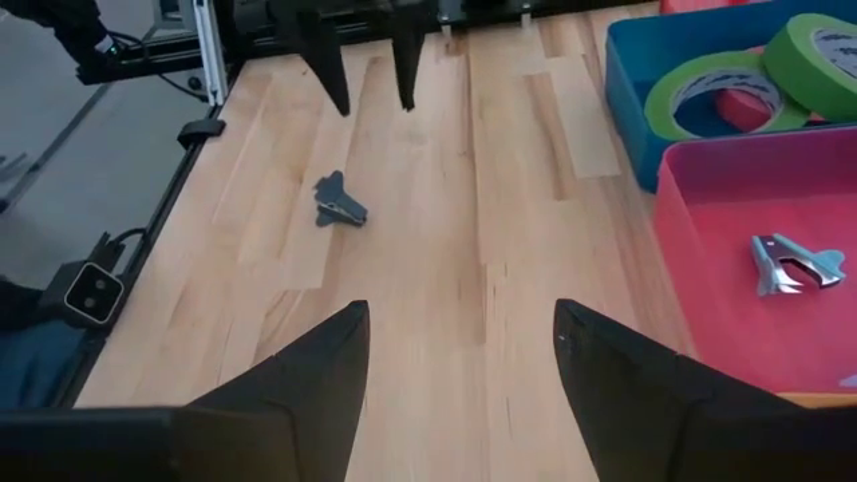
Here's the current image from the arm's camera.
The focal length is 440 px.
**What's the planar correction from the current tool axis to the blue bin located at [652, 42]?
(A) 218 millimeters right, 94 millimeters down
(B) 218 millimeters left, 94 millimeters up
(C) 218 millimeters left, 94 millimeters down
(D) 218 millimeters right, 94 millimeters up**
(D) 218 millimeters right, 94 millimeters up

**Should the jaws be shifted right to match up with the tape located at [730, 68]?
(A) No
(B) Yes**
(B) Yes

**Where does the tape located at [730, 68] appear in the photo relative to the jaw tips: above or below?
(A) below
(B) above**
(B) above

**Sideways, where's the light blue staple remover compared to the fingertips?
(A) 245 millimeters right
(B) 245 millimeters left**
(A) 245 millimeters right

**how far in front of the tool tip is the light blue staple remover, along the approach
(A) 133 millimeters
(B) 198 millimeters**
(B) 198 millimeters

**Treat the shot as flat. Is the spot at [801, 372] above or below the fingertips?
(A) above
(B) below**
(B) below

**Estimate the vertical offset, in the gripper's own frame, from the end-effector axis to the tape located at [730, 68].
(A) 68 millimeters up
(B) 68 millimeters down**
(A) 68 millimeters up

